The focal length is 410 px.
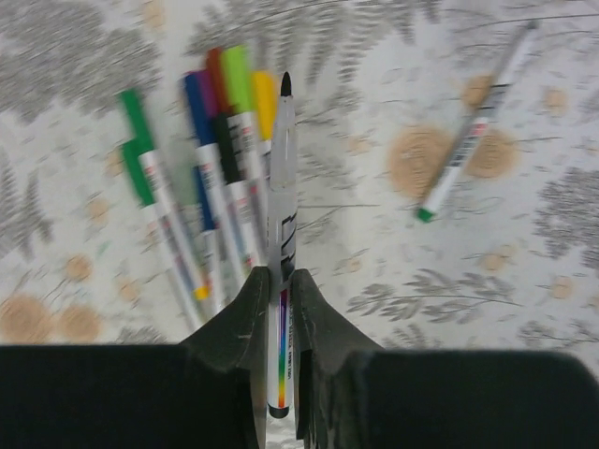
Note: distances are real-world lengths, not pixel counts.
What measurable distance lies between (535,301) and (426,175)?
0.356 feet

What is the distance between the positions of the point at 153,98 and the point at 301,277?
18.4cm

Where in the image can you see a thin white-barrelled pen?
(283, 187)

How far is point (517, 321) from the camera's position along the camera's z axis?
0.27m

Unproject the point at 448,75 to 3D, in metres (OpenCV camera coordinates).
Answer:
(0.091, -0.092, 0.252)

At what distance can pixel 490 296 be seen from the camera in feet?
0.87

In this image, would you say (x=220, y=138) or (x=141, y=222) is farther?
(x=141, y=222)

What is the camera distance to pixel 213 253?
0.26 meters

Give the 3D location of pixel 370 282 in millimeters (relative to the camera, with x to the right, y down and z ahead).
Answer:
(46, 38, 265)

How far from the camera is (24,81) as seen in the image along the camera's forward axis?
25.6 cm

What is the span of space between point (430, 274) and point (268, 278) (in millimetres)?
162

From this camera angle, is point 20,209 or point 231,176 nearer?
point 231,176

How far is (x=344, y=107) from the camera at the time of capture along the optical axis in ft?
0.83

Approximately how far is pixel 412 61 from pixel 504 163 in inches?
3.36

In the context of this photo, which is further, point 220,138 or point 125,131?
point 125,131

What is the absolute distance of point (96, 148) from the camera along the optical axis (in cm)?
25.9

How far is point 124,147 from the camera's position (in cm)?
25.0

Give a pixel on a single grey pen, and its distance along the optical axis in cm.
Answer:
(472, 131), 24.7 cm

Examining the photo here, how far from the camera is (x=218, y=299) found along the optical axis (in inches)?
10.33
